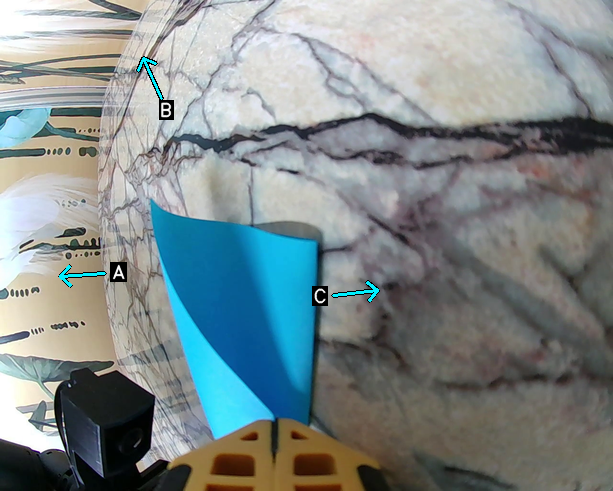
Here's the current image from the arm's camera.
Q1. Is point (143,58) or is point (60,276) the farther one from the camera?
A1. point (60,276)

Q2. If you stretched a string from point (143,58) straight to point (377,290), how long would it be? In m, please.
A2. about 0.298 meters

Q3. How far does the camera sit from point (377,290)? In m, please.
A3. about 0.074 meters

